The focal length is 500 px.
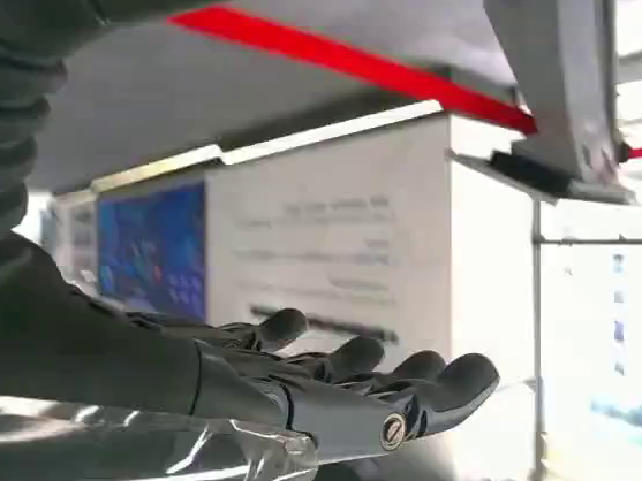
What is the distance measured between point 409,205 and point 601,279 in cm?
146.5

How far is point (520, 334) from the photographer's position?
358.7 cm

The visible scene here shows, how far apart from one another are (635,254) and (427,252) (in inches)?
56.06

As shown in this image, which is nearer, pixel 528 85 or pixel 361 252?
pixel 528 85

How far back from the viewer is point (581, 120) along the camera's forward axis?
106.6cm

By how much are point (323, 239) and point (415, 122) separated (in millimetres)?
1247

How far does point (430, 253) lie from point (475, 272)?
332 mm

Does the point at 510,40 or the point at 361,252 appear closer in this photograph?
the point at 510,40

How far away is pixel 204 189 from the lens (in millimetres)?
5598

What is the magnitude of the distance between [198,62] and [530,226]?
104.97 inches

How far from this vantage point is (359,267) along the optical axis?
3.811 m

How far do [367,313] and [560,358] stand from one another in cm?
149.0

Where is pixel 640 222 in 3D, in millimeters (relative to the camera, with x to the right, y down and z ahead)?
(2164, -120, 3195)

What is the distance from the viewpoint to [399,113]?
346.9 centimetres

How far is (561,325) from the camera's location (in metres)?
3.603

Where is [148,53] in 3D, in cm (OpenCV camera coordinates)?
(-104.2, -113.9, 308.8)

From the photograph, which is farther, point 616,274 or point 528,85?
point 616,274

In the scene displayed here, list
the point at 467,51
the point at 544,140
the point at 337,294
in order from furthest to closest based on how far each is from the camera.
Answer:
the point at 337,294, the point at 467,51, the point at 544,140

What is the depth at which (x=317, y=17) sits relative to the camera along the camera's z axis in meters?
2.538

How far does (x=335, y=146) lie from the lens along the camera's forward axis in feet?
13.294

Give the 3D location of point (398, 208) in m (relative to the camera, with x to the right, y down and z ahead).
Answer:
(0.559, -0.228, 3.550)

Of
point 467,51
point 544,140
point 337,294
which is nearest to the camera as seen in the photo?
point 544,140

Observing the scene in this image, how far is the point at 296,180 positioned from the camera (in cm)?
441.7
